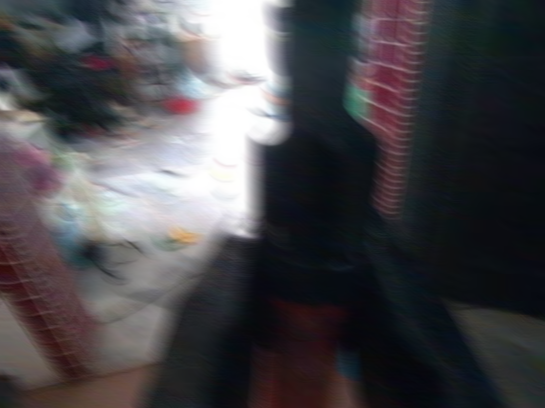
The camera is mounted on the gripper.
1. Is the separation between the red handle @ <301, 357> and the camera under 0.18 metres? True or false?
true
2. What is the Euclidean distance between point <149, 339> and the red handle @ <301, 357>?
approx. 1.093 metres
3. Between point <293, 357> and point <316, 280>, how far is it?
approx. 0.024 metres
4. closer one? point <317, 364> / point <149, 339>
point <317, 364>
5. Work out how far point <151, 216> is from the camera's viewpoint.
approx. 1.602 metres
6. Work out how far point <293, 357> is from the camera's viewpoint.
approx. 0.075 metres
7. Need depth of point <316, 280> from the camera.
approx. 0.062 metres
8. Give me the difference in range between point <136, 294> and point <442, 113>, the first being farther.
approx. 0.403 metres
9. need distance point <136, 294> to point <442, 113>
approx. 1.076 metres
